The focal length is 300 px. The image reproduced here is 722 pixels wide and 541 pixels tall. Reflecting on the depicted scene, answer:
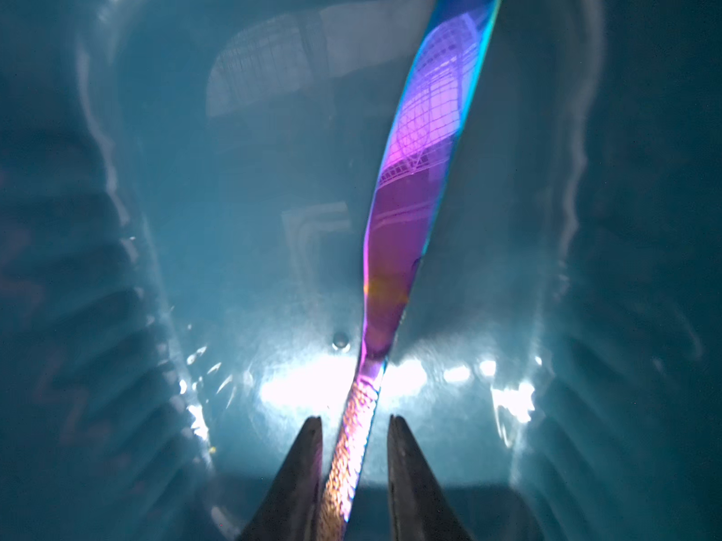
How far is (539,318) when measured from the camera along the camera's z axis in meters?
0.094

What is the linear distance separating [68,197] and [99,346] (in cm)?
4.3

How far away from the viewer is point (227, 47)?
79 millimetres

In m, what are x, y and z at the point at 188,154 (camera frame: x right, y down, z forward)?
(-0.052, -0.033, 0.090)

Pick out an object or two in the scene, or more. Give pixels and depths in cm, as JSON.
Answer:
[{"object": "iridescent purple knife", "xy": [412, 197], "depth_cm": 7.9}]

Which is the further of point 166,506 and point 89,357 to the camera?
point 166,506

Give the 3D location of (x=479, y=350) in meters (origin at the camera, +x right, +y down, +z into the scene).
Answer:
(0.039, 0.025, 0.103)

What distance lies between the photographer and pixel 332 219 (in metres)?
0.094

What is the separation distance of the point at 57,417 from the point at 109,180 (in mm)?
66

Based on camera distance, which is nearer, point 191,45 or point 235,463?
point 191,45

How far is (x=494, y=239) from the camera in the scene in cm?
9.0

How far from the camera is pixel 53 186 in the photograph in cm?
7.9

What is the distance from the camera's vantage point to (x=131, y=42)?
0.077 m

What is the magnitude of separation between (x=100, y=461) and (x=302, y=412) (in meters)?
0.065

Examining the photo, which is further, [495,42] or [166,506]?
[166,506]

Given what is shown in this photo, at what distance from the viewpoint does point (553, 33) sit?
6.8cm

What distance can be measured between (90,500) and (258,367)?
5.9 centimetres

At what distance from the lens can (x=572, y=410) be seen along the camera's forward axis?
0.091 meters
